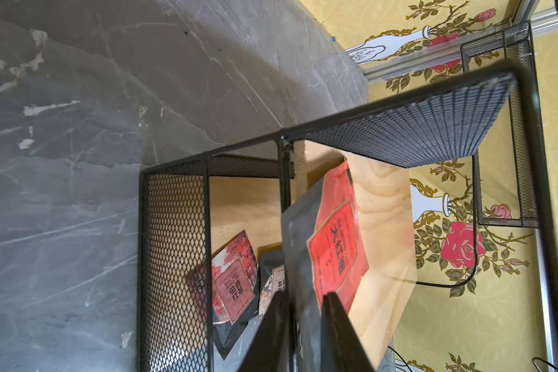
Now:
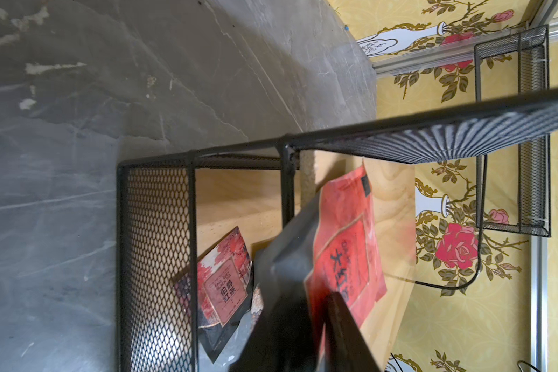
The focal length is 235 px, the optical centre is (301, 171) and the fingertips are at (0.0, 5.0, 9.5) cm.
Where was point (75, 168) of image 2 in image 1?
[73, 199]
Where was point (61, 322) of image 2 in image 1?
[64, 348]
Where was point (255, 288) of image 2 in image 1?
[262, 290]
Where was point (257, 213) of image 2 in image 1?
[261, 218]
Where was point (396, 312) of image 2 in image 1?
[395, 303]
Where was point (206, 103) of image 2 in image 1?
[197, 125]
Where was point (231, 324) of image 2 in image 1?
[240, 323]
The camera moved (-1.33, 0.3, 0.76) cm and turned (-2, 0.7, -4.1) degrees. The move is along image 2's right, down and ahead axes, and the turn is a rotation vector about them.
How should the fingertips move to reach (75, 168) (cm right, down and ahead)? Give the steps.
Same point in image 1: (73, 199)
Lens distortion: small
Without the rotation = (73, 199) rotated by (2, -0.7, 4.1) degrees = (67, 174)
Parallax in x = 67 − 75 = -8 px, too small to triangulate
Depth by eye ≈ 15.5 cm
Right of the camera = (x − centre x) × depth ÷ focal length = (75 − 301) × 15.5 ÷ 235 = -14.9 cm
Down from the camera = (y − centre y) × depth ÷ focal length = (168 − 171) × 15.5 ÷ 235 = -0.2 cm
From the fingertips = (right, down, depth) − fingertips = (-14.9, -0.2, 15.5) − (0.0, 5.0, 9.5) = (-14.9, -5.2, 6.0) cm
Between the fingers? no
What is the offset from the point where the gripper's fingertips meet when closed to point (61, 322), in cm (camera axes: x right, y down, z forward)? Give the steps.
Same point in image 1: (64, 348)
Lens distortion: small
Without the rotation = (64, 348) rotated by (2, -0.7, 4.1) degrees = (52, 321)
Parallax in x = 52 − 61 = -9 px, too small to triangulate
Depth by eye ≈ 14.9 cm
Right of the camera ≈ -15.3 cm
Down from the camera ≈ 9.0 cm
From the fingertips = (right, down, depth) − fingertips = (-15.3, 9.0, 14.9) − (0.0, 5.0, 9.5) = (-15.3, 4.0, 5.4) cm
Between the fingers? no
